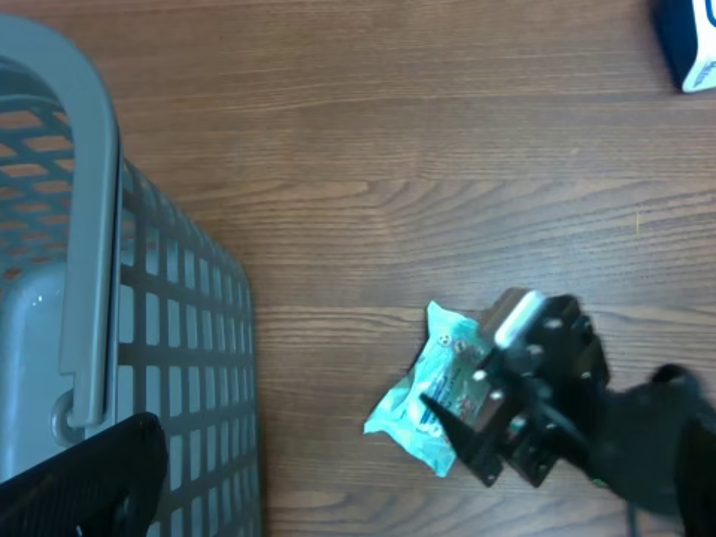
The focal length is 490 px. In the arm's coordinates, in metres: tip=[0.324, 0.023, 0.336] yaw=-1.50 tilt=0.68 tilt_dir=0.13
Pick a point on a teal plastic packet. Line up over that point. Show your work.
Teal plastic packet: pixel (437, 378)
Spot straight below the gripper: (428, 393)
Gap right in the image ≈ 0.009 m
Gap up in the image ≈ 0.012 m
Image right, in the arm's axes = (cos(yaw), sin(yaw)) = (cos(-1.50), sin(-1.50)) = (0.071, -0.997)
Image up, in the arm's axes = (-sin(yaw), cos(yaw)) = (0.997, 0.071)
Move = gap right × image right + gap up × image up = 0.009 × (0.071, -0.997) + 0.012 × (0.997, 0.071) = (0.013, -0.008) m
Goal = tip + move = (0.324, 0.023) + (0.013, -0.008) = (0.337, 0.015) m
Length of the move = √(0.013² + (-0.008)²) = 0.015 m
Lined up before the move (within 0.02 m)? 0.015 < 0.02, so yes
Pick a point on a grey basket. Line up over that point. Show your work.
Grey basket: pixel (93, 296)
Spot straight below the gripper: (428, 393)
Gap right in the image ≈ -0.116 m
Gap up in the image ≈ 0.038 m
Image right, in the arm's axes = (cos(yaw), sin(yaw)) = (cos(-1.50), sin(-1.50)) = (0.071, -0.997)
Image up, in the arm's axes = (-sin(yaw), cos(yaw)) = (0.997, 0.071)
Move = gap right × image right + gap up × image up = -0.116 × (0.071, -0.997) + 0.038 × (0.997, 0.071) = (0.030, 0.118) m
Goal = tip + move = (0.324, 0.023) + (0.030, 0.118) = (0.354, 0.141) m
Length of the move = √(0.030² + 0.118²) = 0.122 m
Lined up before the move (within 0.02 m)? 0.122 ≥ 0.02, so no
